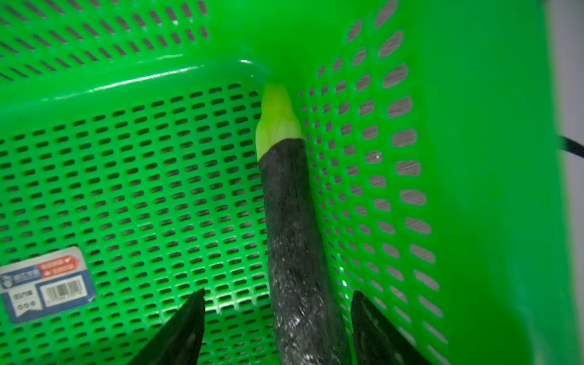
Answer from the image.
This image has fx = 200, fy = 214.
Query: to point at the dark slender eggplant at (293,236) how must the gripper move in left right and up down
Result: 0.006m to the right; 0.020m up.
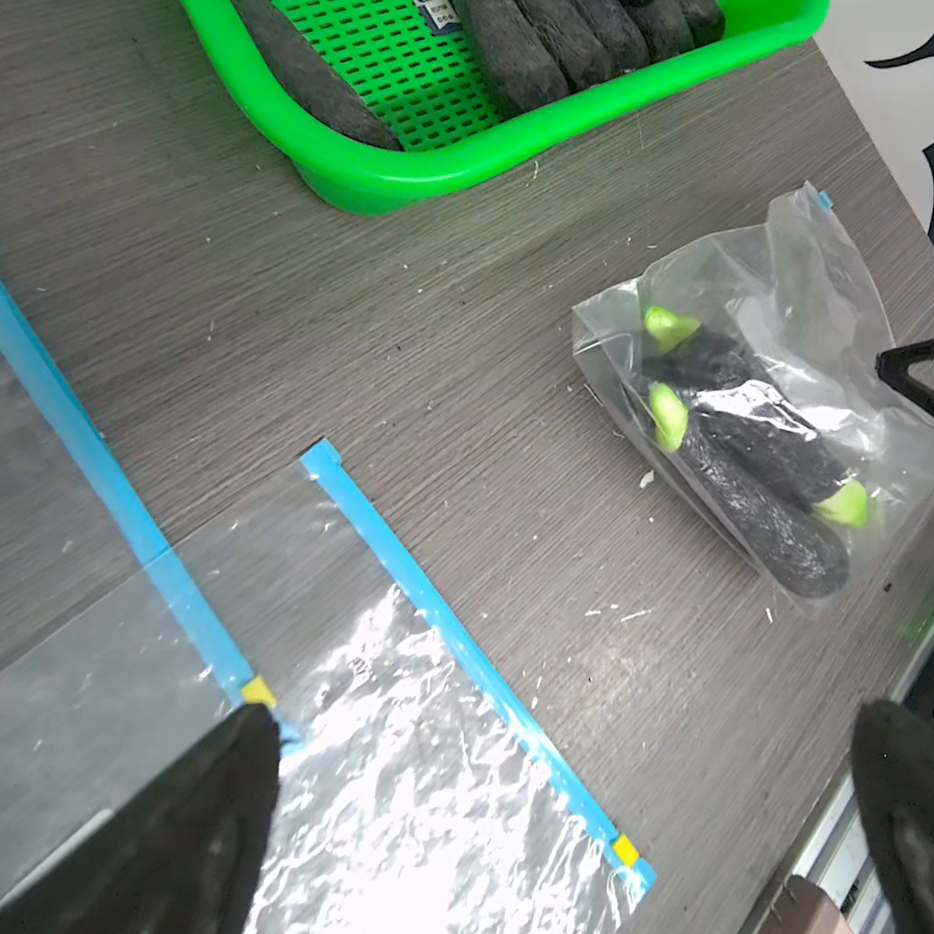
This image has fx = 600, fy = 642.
Query: to point at the green basket at (517,156) how must the gripper move in left right and up down
Result: 0.015m to the left; 0.061m up.
